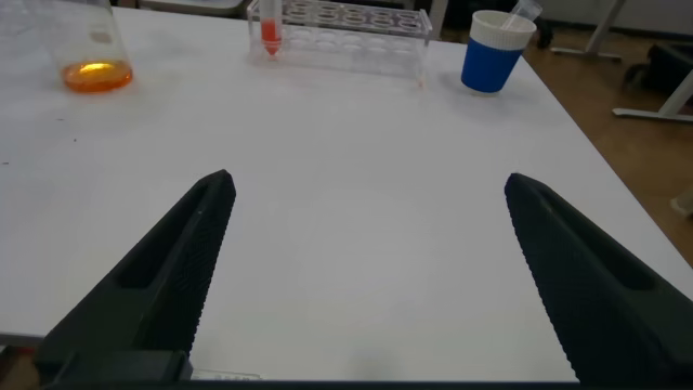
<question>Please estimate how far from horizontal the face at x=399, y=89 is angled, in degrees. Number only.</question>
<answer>0</answer>
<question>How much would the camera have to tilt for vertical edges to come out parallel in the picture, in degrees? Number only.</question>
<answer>44</answer>
